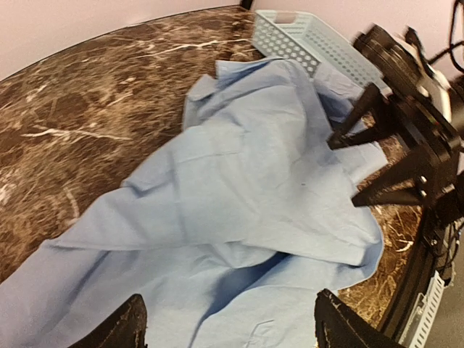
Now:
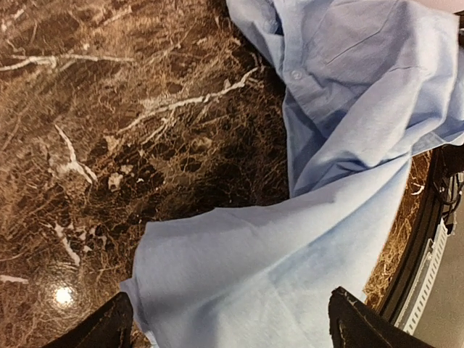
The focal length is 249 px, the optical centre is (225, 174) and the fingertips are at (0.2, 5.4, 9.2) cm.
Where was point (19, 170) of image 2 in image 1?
[33, 218]
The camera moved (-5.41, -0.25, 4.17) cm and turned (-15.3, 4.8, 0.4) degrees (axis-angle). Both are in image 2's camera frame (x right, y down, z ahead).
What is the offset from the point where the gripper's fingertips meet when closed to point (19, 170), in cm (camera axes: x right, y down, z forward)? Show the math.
Same point in image 1: (33, 218)
Lens distortion: too large to triangulate
Estimated depth ≈ 17.3 cm
Right of the camera ≈ -18.9 cm
Down from the camera ≈ -0.4 cm
From the fingertips = (right, down, depth) - fingertips = (-18.9, -0.4, 17.3) - (0.2, 5.4, 9.2) = (-19.1, -5.8, 8.1) cm
If I closed now, would that point be between the fingertips? no
